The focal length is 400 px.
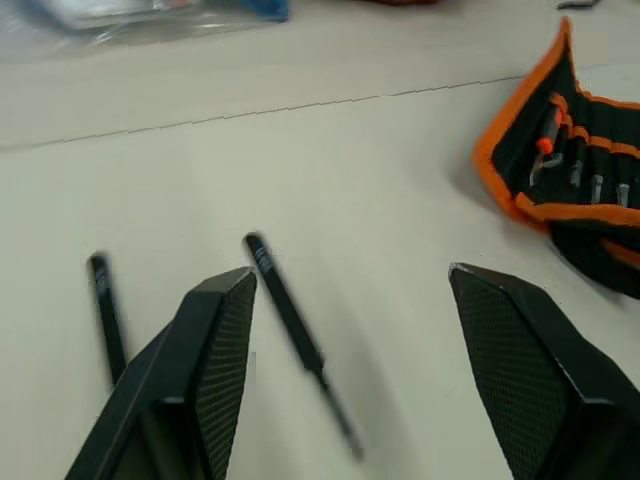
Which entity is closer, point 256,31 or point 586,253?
point 586,253

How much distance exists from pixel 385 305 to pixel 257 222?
0.251 feet

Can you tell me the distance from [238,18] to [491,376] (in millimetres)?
338

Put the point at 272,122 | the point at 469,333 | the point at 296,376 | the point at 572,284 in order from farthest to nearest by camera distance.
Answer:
the point at 272,122, the point at 572,284, the point at 296,376, the point at 469,333

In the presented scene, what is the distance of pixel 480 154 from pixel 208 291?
18.0 centimetres

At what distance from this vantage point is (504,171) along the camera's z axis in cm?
20.9

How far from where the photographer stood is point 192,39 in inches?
12.39

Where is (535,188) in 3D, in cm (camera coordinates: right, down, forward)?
(12.0, -2.7, 21.7)

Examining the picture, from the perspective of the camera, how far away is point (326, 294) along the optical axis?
17.9 centimetres

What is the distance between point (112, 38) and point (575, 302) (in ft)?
1.107

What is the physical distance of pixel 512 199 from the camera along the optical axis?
208mm

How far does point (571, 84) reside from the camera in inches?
10.24

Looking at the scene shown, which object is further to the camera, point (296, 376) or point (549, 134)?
point (549, 134)

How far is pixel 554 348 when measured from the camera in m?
0.061

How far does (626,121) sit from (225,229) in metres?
0.279

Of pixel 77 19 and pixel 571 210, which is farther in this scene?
pixel 77 19

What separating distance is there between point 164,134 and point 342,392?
0.606 feet

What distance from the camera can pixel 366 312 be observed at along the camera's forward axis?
17.4 centimetres

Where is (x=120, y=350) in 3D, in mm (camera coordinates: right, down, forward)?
(-78, 45, 155)

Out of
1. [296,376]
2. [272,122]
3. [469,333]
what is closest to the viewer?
[469,333]

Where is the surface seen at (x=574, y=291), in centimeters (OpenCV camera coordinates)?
(12.5, 2.6, 19.0)

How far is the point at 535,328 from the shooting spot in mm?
65

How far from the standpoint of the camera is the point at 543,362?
0.061 meters
